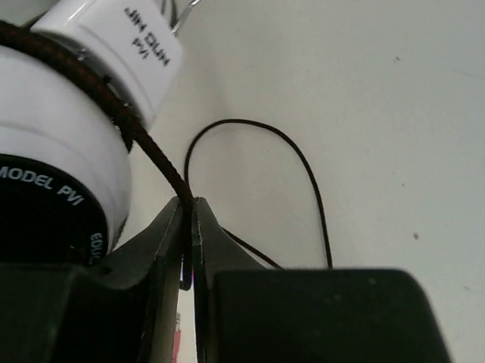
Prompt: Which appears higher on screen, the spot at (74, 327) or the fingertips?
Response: The fingertips

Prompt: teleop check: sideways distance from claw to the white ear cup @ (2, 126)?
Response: Left 37 millimeters

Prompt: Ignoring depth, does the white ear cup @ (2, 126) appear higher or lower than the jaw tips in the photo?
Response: Higher

